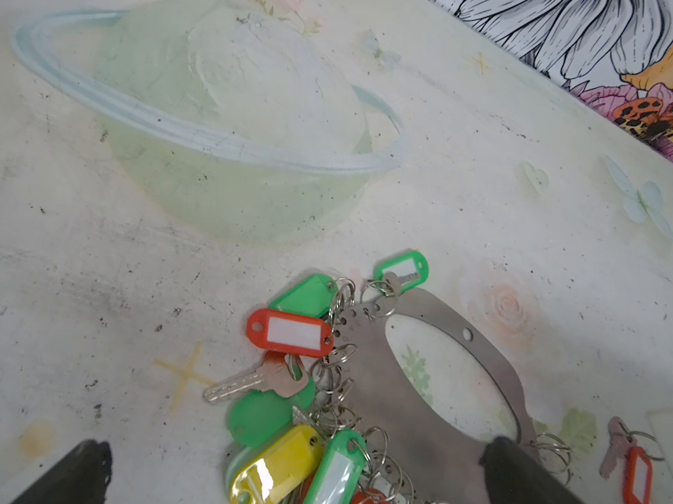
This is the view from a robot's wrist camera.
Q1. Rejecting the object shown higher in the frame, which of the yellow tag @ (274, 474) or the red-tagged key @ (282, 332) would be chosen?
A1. the yellow tag

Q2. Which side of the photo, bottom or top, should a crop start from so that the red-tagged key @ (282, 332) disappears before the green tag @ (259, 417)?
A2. top

